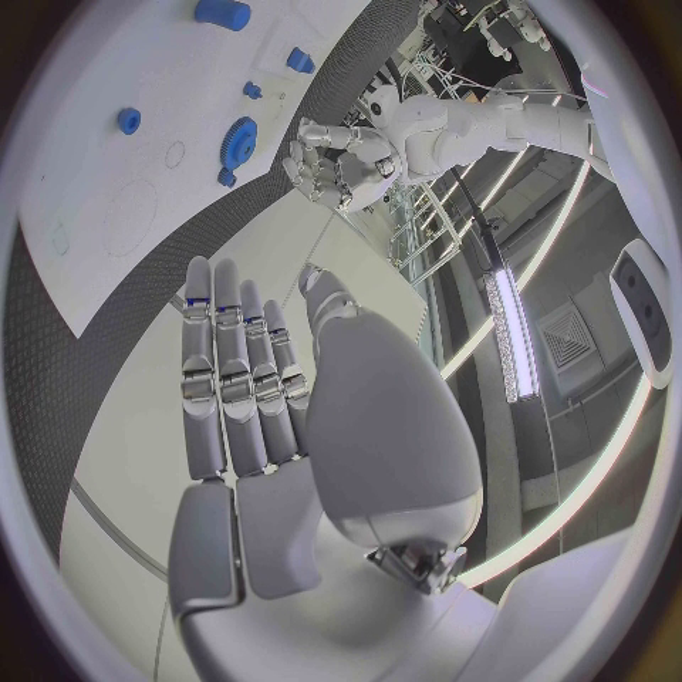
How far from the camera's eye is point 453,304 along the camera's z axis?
104.17 inches

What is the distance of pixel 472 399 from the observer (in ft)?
6.436

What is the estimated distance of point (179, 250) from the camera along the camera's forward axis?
21.1 cm

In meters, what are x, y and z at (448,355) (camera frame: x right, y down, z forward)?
(1.659, 0.185, 2.530)

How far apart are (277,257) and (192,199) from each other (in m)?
0.946

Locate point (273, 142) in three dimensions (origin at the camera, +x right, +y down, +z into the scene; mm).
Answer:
(-109, -278, 258)

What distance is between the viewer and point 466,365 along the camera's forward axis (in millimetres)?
2144

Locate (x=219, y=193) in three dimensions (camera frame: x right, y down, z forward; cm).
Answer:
(-17.2, -17.4, 22.3)

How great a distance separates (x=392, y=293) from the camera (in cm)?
137.9

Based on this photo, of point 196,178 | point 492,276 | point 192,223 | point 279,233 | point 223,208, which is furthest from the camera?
point 279,233

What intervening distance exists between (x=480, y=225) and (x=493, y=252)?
0.348 ft

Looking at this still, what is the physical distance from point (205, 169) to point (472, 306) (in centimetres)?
303.0

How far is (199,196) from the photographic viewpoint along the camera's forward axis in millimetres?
182

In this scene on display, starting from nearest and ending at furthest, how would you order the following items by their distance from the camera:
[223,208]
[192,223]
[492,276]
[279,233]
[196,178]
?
[196,178] < [192,223] < [223,208] < [492,276] < [279,233]

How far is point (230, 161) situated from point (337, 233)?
110.3cm

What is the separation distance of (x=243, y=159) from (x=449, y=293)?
3268 millimetres

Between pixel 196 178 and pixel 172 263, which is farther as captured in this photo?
pixel 172 263

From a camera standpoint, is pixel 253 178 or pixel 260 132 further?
pixel 253 178

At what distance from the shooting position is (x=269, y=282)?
1.068 m

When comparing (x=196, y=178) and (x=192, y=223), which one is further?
(x=192, y=223)

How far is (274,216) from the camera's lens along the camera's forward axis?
1049 millimetres

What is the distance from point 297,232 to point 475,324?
246.3cm

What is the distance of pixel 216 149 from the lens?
0.155 metres
